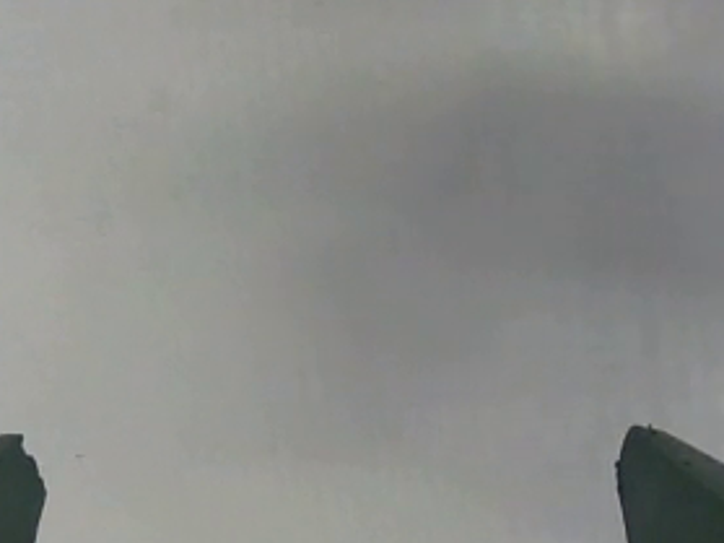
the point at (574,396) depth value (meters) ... 0.219
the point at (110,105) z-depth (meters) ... 0.240
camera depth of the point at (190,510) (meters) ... 0.260
